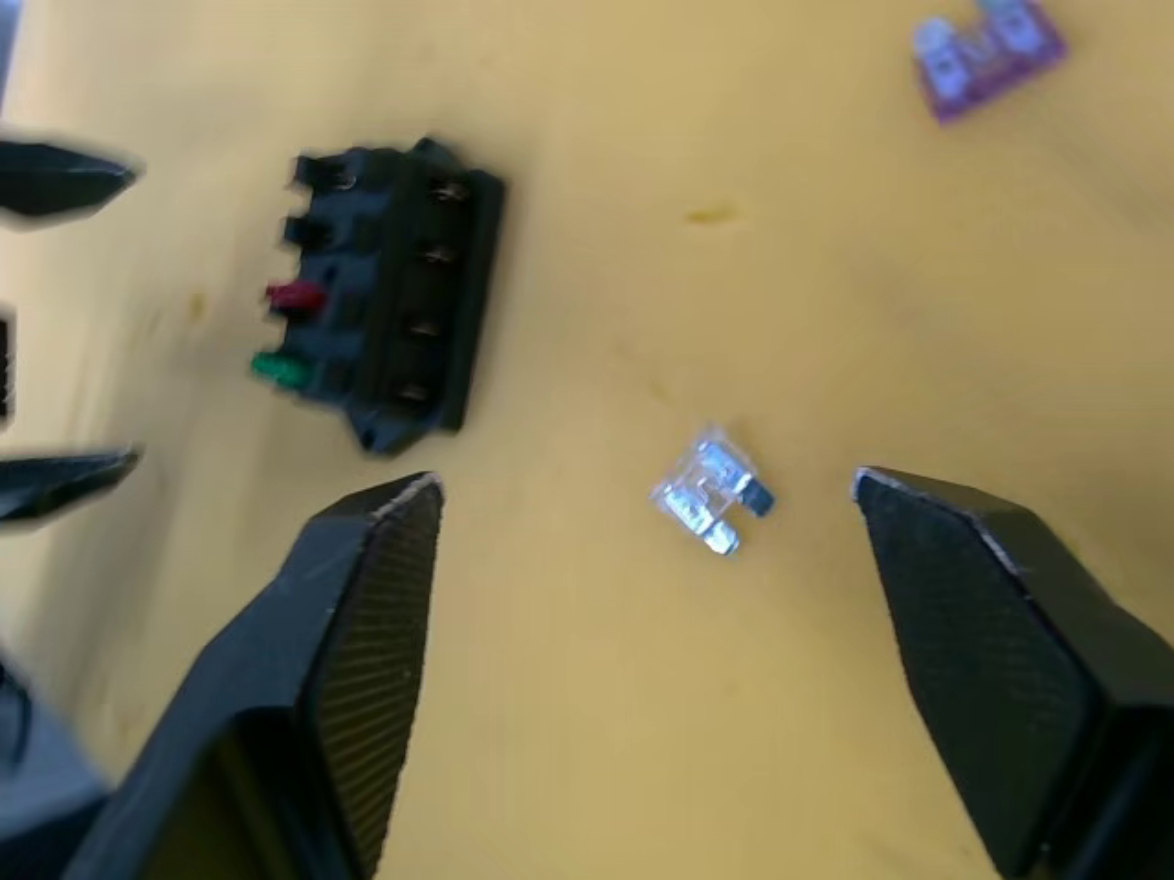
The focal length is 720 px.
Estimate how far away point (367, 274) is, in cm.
16.4
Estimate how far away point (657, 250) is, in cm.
14.9
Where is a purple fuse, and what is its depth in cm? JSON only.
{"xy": [987, 50], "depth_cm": 10.7}
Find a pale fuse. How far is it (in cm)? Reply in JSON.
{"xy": [708, 494], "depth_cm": 13.3}
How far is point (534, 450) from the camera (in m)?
0.163
